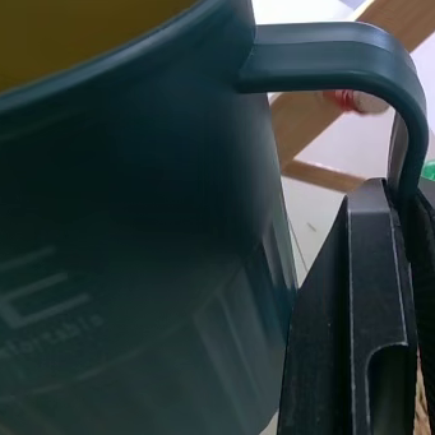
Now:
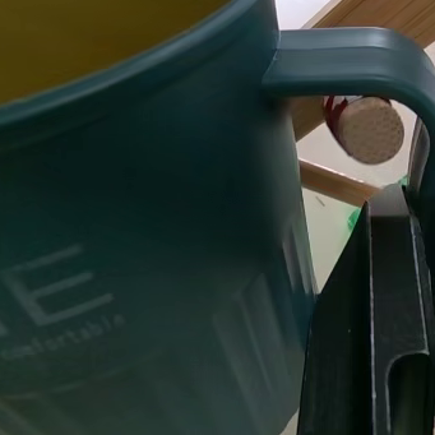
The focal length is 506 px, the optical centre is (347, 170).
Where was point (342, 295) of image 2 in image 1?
on the gripper
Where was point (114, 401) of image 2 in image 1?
on the gripper
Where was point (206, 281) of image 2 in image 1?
on the gripper
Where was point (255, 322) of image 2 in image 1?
on the gripper
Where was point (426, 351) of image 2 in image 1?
on the gripper
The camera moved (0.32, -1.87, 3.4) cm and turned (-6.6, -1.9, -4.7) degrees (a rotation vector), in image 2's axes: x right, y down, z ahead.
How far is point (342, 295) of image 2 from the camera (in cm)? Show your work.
Match in image 1: it moves with the camera, so can't triangulate
Depth ≈ 6.8 cm
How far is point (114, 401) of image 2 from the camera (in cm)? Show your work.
Match in image 1: it moves with the camera, so can't triangulate
Depth ≈ 8.2 cm
